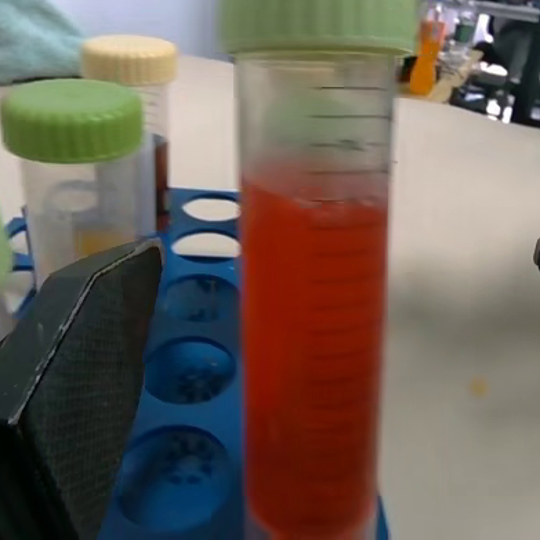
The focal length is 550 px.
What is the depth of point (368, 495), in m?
0.113
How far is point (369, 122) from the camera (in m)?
0.091
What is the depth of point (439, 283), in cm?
29.7
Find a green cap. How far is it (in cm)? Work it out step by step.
Location: (65, 122)
Edges: (0, 121), (141, 121)
Size in the image = 141 - 0 = 141 px
True size ≈ 3.4 cm
Distance from the camera = focal length · true size / size in the image = 550 · 3.4 / 141 = 13.3 cm
